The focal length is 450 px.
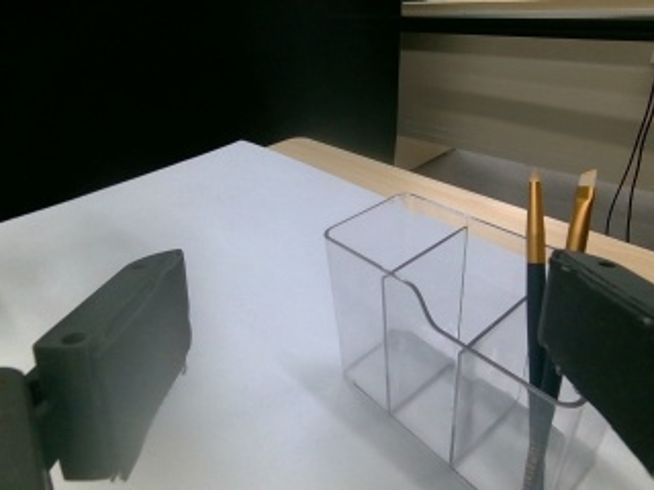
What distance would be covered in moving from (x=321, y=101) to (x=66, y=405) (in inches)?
47.62

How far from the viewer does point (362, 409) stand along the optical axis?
0.249m

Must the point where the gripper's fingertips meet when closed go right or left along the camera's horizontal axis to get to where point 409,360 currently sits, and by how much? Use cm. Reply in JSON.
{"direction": "right", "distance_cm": 2.9}

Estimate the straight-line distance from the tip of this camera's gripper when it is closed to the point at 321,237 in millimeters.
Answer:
296

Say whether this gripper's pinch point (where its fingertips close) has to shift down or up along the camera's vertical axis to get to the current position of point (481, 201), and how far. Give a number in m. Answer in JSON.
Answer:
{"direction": "up", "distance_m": 0.054}

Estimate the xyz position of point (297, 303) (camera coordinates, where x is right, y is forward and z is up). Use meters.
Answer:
(-0.022, 0.334, -0.044)

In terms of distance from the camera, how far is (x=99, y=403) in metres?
0.062

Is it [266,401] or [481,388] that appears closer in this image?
[481,388]

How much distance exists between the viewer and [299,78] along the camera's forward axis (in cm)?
112.2

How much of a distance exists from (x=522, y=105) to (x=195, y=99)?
3.342ft

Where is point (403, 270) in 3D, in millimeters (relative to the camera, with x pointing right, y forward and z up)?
(34, 199, -11)

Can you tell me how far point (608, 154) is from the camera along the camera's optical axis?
1.279m

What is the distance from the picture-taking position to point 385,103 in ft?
4.513

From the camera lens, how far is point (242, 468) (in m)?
0.226

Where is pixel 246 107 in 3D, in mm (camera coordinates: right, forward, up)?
(-192, 1052, 328)

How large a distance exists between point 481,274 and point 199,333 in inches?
7.79

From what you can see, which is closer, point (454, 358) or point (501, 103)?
point (454, 358)

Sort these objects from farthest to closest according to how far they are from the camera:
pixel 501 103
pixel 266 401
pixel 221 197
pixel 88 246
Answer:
pixel 501 103 > pixel 221 197 > pixel 88 246 > pixel 266 401

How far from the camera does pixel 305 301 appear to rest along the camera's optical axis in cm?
33.5

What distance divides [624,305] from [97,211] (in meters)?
0.539

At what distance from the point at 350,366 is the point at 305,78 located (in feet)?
3.312

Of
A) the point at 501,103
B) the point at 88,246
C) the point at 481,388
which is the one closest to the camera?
the point at 481,388

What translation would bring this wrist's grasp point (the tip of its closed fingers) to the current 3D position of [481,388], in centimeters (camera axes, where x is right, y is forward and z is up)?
(5.0, 5.7, -4.9)

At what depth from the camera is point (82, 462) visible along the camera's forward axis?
0.215ft

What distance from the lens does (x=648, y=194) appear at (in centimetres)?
128.1

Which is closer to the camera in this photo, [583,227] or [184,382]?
[583,227]
